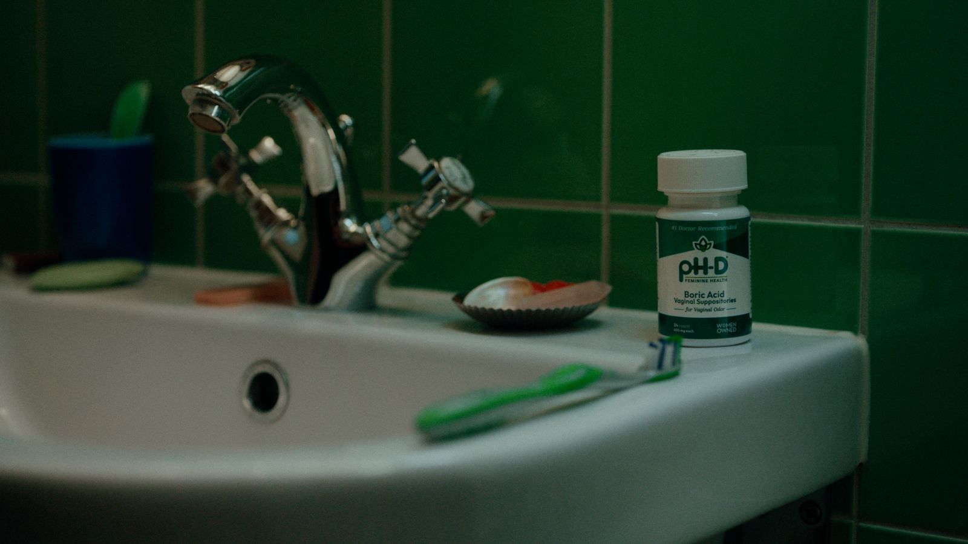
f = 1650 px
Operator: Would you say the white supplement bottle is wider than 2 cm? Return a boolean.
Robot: True
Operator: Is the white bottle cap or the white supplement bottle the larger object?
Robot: The white supplement bottle
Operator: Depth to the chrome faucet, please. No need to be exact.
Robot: 97 cm
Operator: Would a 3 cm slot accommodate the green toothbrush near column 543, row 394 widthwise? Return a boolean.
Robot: True
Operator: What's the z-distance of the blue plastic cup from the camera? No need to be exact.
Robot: 111 cm
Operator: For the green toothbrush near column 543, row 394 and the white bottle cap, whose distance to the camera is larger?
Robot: The white bottle cap
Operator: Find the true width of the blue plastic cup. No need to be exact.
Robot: 8 cm
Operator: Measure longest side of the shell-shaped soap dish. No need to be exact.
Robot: 8 cm
